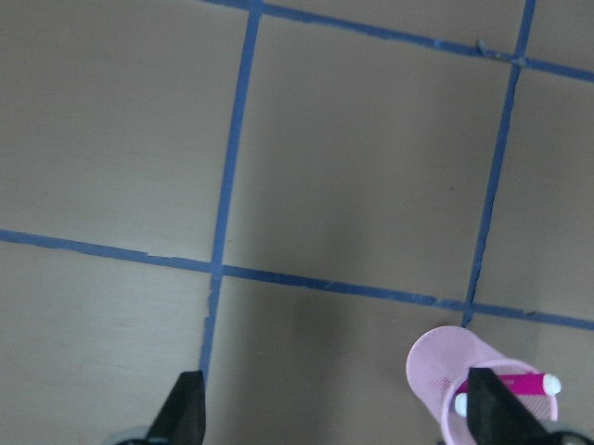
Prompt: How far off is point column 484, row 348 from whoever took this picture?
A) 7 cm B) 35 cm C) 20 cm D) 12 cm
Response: B

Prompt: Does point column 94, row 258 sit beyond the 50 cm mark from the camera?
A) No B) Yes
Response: A

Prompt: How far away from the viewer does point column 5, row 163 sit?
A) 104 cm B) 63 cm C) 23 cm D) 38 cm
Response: D

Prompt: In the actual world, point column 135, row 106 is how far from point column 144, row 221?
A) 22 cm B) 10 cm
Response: B

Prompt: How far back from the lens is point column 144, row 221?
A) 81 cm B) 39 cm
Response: B

